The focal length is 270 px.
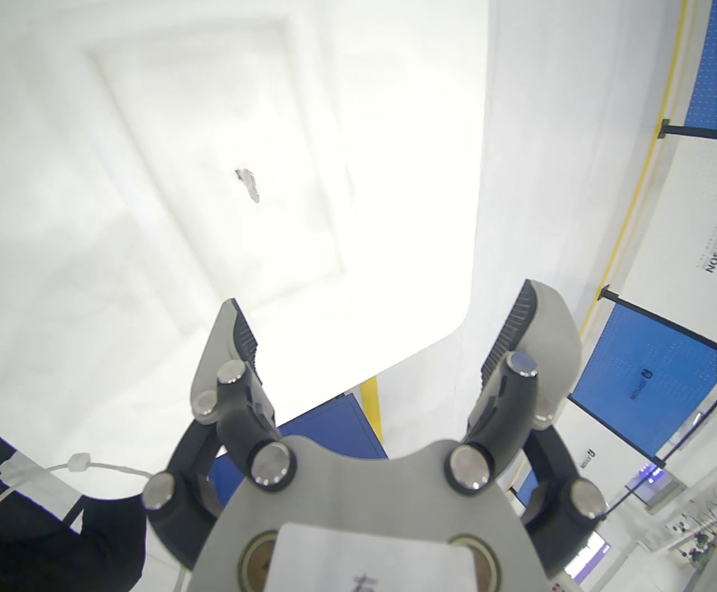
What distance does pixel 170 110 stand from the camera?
18.1 centimetres

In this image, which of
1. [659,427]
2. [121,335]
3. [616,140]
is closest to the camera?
[121,335]

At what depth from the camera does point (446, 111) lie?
0.949 ft

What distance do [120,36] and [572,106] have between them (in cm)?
176.9

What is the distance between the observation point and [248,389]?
81 millimetres

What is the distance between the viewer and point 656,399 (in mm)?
1990

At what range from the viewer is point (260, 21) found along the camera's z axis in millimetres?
183

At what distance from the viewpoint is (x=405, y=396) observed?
5.772 feet

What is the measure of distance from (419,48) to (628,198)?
2547 millimetres

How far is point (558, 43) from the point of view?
1.08 m

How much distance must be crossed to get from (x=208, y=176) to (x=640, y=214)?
10.117 feet

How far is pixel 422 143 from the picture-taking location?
293 mm

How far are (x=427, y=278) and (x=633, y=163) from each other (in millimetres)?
2349

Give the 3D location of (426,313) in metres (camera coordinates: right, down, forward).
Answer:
(0.091, 0.045, 0.427)

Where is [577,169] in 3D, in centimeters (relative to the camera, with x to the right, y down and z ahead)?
(118.2, -65.6, 151.2)

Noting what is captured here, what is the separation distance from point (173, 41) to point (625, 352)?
3093 millimetres

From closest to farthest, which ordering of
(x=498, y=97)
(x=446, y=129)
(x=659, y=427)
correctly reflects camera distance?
(x=446, y=129) < (x=498, y=97) < (x=659, y=427)

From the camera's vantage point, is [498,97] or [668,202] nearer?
[498,97]

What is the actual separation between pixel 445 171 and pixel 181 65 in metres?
0.27

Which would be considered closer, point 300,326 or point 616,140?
point 300,326

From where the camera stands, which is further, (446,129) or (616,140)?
(616,140)

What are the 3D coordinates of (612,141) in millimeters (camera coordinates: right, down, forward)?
(1450, -857, 1553)

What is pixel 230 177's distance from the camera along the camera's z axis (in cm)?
21.9
